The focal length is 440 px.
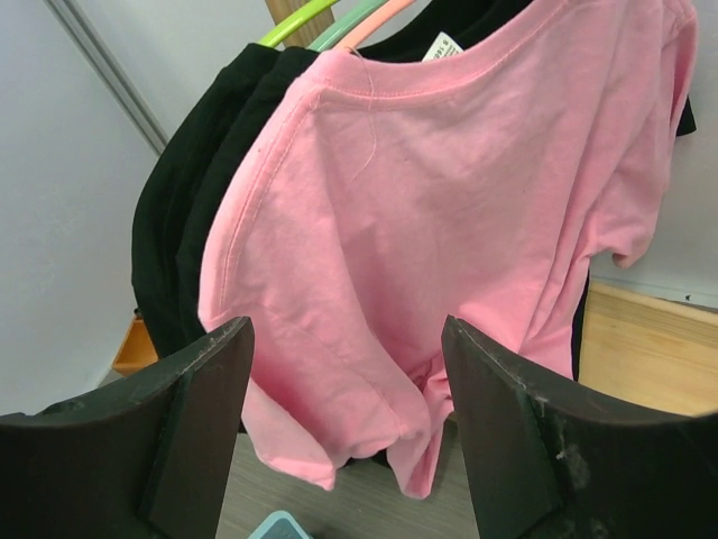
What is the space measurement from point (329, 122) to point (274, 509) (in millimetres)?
512

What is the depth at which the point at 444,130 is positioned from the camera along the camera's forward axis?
0.891 feet

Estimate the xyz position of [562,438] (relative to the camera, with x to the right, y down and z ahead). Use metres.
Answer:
(0.032, 0.025, 0.066)

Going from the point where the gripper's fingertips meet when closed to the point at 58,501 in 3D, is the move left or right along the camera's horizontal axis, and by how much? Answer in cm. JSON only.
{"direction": "left", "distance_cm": 3.7}

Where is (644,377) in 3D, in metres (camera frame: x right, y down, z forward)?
(0.357, 0.126, 0.534)

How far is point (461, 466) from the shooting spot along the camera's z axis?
0.533 meters

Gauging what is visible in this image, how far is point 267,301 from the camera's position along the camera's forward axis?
0.264m

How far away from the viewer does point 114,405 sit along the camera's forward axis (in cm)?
7.5

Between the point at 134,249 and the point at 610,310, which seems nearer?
the point at 134,249

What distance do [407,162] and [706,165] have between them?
401 millimetres

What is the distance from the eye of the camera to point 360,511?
533 millimetres

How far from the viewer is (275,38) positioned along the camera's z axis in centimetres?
23.8

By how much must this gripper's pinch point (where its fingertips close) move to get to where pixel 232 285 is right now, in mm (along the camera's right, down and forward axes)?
(-64, -12, 93)

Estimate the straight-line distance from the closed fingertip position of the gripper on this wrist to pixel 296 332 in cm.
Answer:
14.5

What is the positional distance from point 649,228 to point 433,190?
10.99 inches

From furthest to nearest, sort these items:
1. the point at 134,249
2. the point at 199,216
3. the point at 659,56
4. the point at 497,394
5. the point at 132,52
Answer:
the point at 132,52
the point at 659,56
the point at 134,249
the point at 199,216
the point at 497,394

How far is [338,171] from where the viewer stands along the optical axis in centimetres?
24.2

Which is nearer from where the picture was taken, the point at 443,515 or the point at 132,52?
the point at 443,515

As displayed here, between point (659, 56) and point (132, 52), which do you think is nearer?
point (659, 56)

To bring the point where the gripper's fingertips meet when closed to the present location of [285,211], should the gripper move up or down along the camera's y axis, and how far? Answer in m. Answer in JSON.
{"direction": "up", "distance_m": 0.051}

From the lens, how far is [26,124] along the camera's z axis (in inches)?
25.16

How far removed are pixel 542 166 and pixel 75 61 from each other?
72.1 centimetres

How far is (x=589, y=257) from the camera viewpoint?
42.2 cm

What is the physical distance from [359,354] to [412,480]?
24.5cm

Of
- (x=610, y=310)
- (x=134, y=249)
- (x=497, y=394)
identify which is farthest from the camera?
(x=610, y=310)

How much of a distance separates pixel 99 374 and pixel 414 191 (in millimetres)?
760

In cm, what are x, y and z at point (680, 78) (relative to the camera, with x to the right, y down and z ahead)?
(26.8, -16.1, 35.7)
